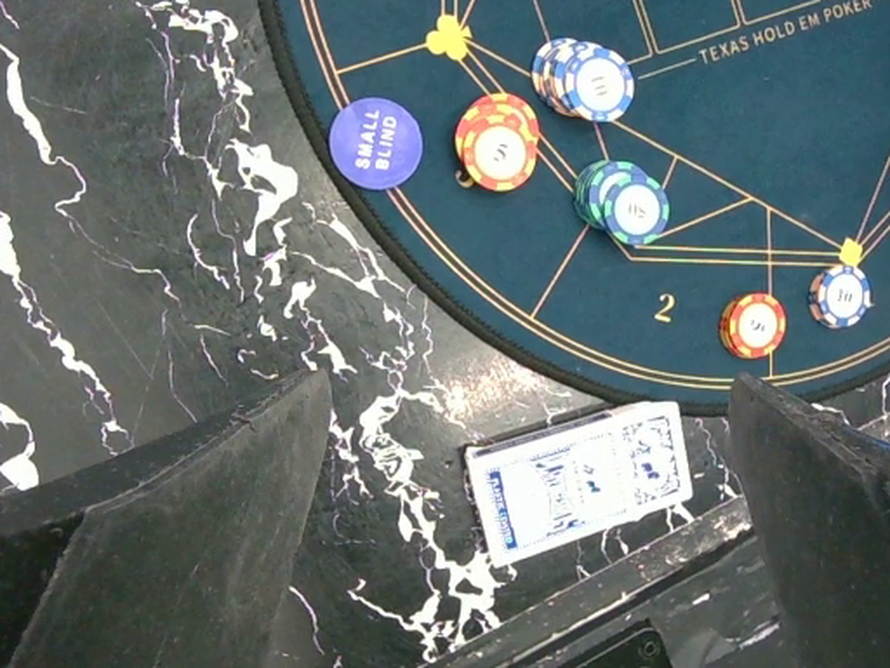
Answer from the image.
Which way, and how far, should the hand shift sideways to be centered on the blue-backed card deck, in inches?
Right 0.6 inches

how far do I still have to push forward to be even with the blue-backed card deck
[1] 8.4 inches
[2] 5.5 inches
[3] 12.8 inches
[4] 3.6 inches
4

